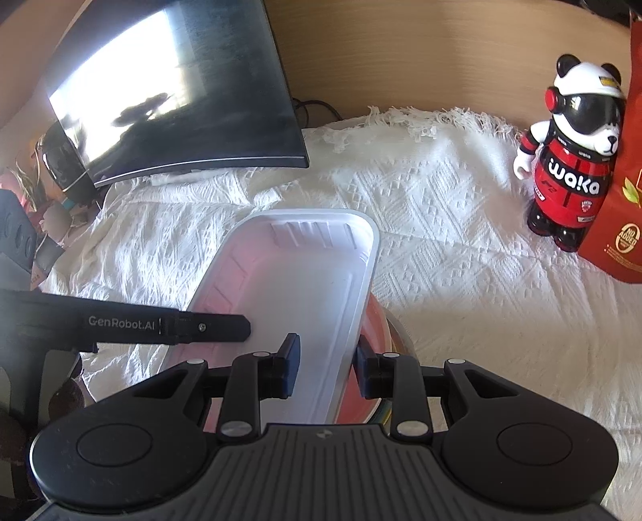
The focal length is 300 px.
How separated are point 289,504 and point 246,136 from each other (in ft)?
1.390

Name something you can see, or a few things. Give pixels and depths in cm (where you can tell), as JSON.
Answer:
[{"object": "red bag", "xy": [626, 200]}, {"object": "panda figurine", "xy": [570, 160], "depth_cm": 21.5}, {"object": "white rectangular tray", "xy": [297, 281], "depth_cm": 18.5}, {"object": "dark curved monitor", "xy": [169, 92], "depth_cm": 35.7}, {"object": "red bowl", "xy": [375, 321]}]

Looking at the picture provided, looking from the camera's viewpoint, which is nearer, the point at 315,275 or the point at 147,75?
the point at 315,275

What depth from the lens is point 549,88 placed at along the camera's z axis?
18.7cm

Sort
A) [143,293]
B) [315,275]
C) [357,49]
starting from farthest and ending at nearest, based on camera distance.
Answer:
[143,293], [357,49], [315,275]

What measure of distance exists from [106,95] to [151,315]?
56.0 centimetres

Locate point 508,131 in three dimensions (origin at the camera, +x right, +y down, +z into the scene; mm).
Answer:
(246, -185, 316)

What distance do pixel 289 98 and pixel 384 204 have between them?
185 millimetres

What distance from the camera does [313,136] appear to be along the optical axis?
40.7cm

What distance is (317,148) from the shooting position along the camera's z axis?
0.407m

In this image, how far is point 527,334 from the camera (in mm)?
265

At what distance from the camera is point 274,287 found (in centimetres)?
18.8

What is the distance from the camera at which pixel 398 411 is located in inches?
2.42

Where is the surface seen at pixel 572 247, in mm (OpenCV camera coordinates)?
(324, -30, 292)

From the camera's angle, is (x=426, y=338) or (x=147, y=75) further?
(x=147, y=75)

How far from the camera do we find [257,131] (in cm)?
36.7

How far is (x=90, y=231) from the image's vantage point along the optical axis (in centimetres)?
64.3

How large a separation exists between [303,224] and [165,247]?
0.350 metres
